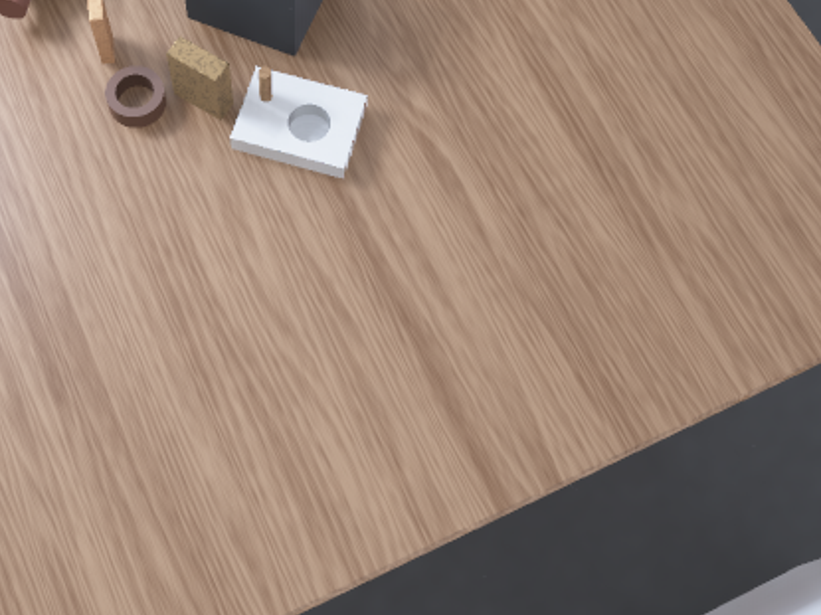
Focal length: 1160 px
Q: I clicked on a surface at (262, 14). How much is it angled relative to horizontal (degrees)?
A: 90°
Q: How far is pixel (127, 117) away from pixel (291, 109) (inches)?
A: 5.3 in
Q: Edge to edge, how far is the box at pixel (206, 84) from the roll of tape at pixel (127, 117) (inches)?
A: 0.3 in
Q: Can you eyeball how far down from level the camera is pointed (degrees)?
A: 70°
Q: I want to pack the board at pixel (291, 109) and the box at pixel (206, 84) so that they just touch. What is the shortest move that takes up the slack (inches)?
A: 0.4 in
